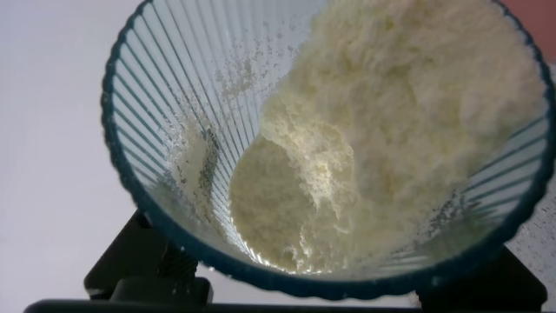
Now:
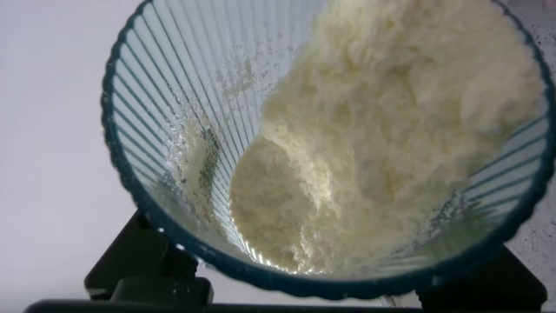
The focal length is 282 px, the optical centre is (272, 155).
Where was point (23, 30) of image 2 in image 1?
[13, 87]
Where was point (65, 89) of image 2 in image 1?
[59, 136]
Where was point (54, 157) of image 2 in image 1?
[58, 202]
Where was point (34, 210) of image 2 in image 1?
[47, 254]
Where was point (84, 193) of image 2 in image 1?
[91, 231]
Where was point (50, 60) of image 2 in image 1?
[41, 111]
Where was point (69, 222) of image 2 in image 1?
[81, 260]
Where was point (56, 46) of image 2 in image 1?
[45, 98]
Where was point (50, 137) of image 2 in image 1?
[52, 184]
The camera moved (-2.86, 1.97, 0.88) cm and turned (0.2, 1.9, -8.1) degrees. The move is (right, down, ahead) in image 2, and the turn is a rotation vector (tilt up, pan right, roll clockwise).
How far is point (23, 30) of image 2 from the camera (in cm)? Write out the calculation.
Same point in image 1: (13, 87)
Lens distortion: small
With the camera's turn undone = (13, 87) rotated by (-0.2, -1.9, 8.1) degrees = (8, 48)
Parallax in y = 48 - 30 = 18 px
Pixels from centre = 48 - 155 = -107 px
Depth = (focal length · move down - pixels from centre · move ahead) / parallax = (282 · 1.97 - (-107) · 0.88) / 18 = (555.54 - (-94.16)) / 18 = 649.7 / 18 = 36.1 cm
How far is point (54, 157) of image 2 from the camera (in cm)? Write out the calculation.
Same point in image 1: (58, 202)
Lens distortion: small
With the camera's turn undone = (58, 202) rotated by (-0.2, -1.9, 8.1) degrees = (38, 172)
Parallax in x = 38 - 54 = -16 px
Pixels from centre = 38 - 272 = -234 px
Depth = (focal length · move right - pixels from centre · move ahead) / parallax = (282 · (-2.86) - (-234) · 0.88) / (-16) = (-806.52 - (-205.92)) / (-16) = -600.6 / (-16) = 37.5 cm
